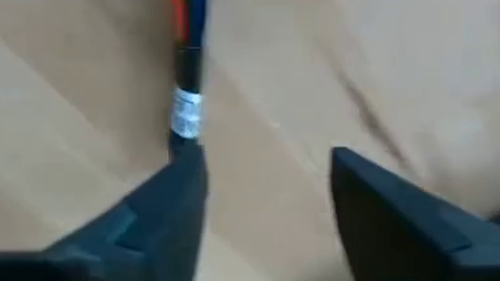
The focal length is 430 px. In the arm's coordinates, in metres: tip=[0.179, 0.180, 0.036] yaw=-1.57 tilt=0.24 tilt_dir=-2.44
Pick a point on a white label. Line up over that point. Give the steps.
White label: pixel (188, 106)
Where the gripper would land: (241, 80)
Error right in the picture ≈ -0.019 m
Error up in the picture ≈ -0.006 m
Picture right, in the arm's axes = (cos(yaw), sin(yaw)) = (cos(-1.57), sin(-1.57)) = (0.001, -1.000)
Picture up, in the arm's axes = (-sin(yaw), cos(yaw)) = (1.000, 0.001)
Move = error right × picture right + error up × picture up = -0.019 × (0.001, -1.000) + (-0.006) × (1.000, 0.001) = (-0.006, 0.019) m
Target = tip + move = (0.179, 0.180) + (-0.006, 0.019) = (0.173, 0.199) m
Length of the move = √((-0.006)² + 0.019²) = 0.01992 m
Lined up already (within 0.02 m)? 0.01992 < 0.02, so yes
